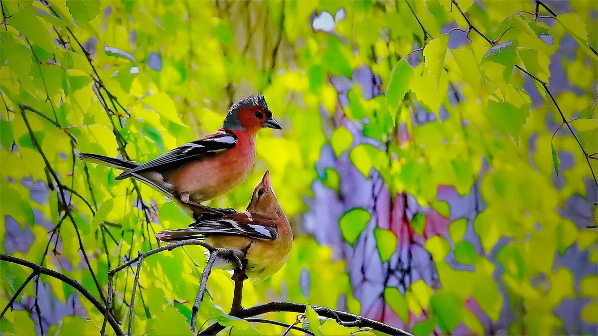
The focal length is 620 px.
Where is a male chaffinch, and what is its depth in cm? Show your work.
Pixel: (203, 159)
Edge pixels: (117, 179), (278, 125)
Apparent size = √((278 − 117)² + (179 − 125)²) = 170 px
True size ≈ 11.7 cm
Distance = focal length × true size ÷ apparent size = 620 × 11.7 ÷ 170 = 42.7 cm
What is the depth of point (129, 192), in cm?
45.1
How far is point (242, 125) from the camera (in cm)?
44.0
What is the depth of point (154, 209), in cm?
45.2
